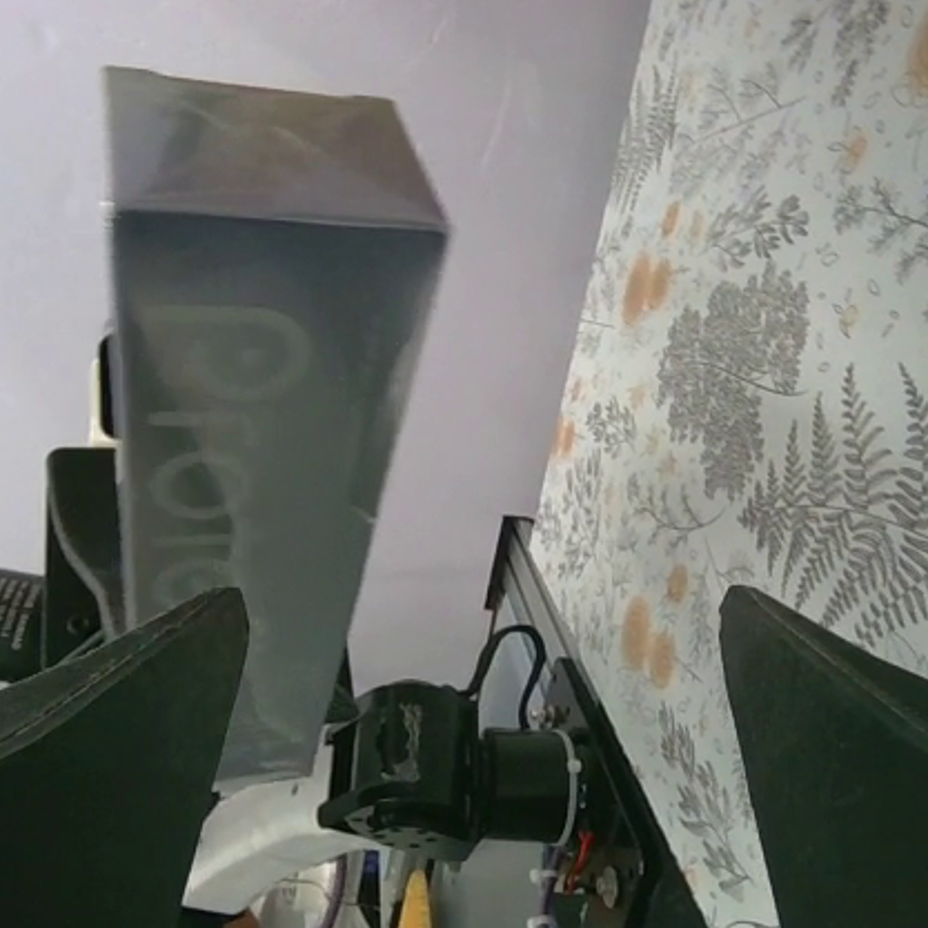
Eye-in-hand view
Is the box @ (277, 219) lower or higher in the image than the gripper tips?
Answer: higher
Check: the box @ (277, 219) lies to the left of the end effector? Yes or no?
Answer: yes
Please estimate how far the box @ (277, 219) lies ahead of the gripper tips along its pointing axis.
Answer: 1.2 cm
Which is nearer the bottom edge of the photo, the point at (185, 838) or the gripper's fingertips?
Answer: the point at (185, 838)
